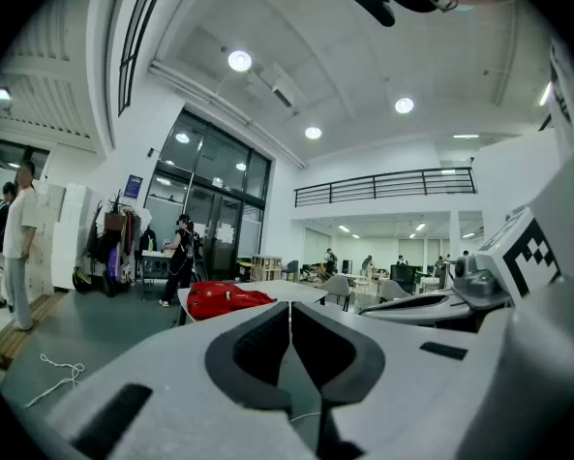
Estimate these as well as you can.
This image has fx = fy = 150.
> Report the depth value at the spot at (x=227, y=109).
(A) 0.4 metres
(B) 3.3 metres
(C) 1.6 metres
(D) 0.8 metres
(B) 3.3 metres
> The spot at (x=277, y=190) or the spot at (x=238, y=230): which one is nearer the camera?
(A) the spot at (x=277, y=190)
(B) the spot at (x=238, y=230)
(B) the spot at (x=238, y=230)
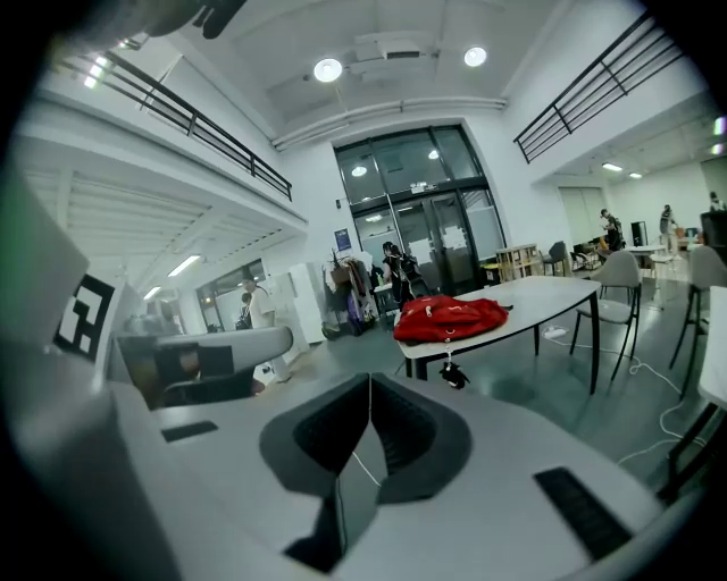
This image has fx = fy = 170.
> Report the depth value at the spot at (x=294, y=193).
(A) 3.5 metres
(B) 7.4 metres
(A) 3.5 metres
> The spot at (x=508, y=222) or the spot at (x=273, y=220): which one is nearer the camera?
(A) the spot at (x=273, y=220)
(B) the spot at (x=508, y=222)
(A) the spot at (x=273, y=220)
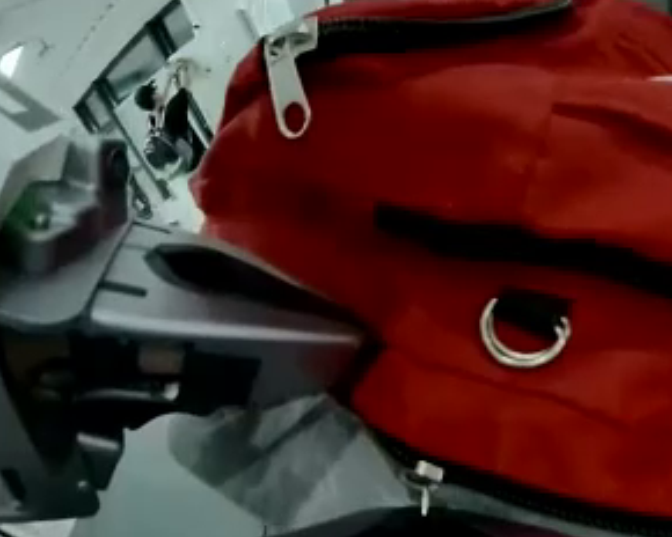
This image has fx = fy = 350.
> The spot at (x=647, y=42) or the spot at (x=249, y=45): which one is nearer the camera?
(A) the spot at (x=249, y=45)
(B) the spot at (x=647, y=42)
(B) the spot at (x=647, y=42)
